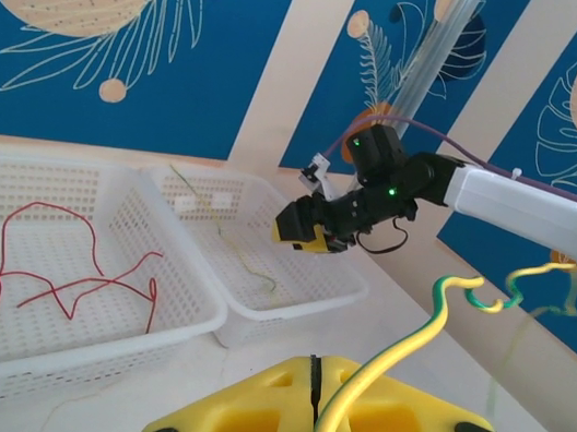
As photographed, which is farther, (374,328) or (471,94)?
(471,94)

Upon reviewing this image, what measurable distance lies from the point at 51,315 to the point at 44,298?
0.096 ft

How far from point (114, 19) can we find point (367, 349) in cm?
60.8

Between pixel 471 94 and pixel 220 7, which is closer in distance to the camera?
pixel 220 7

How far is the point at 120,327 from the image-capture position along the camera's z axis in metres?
0.53

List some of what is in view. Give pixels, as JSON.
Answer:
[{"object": "long yellow-green cable", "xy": [392, 354]}]

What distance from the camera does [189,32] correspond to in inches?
24.29

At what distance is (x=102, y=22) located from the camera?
0.55 m

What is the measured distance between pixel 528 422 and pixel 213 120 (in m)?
0.75

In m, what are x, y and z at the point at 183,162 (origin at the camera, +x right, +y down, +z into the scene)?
(-0.179, -0.092, 0.744)

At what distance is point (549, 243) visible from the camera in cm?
44.4

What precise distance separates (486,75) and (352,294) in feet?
1.82

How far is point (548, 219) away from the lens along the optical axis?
442 mm

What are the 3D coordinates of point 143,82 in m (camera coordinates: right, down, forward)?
(-0.206, -0.191, 0.623)

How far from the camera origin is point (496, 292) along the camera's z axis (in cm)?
83.2

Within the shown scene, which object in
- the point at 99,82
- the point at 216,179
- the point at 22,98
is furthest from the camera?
the point at 216,179

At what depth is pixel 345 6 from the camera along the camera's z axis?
0.74m

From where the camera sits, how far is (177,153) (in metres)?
0.73
